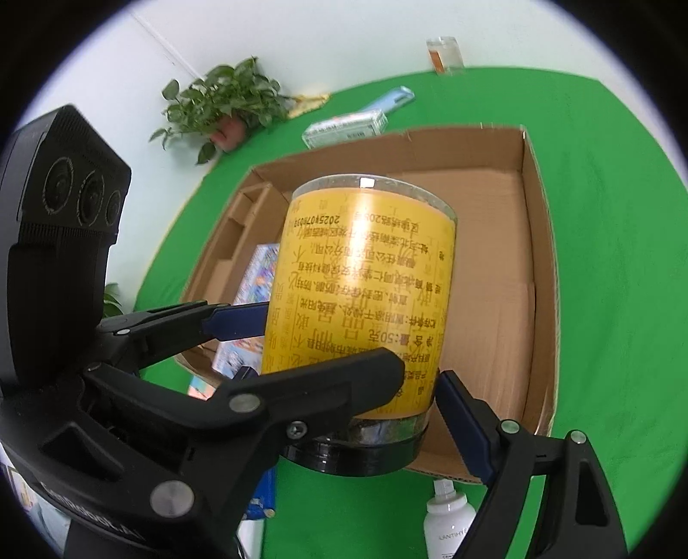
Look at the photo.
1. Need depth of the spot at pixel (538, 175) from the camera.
183 millimetres.
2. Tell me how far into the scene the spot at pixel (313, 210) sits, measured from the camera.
93 millimetres.
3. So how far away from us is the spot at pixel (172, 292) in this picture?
535 millimetres.
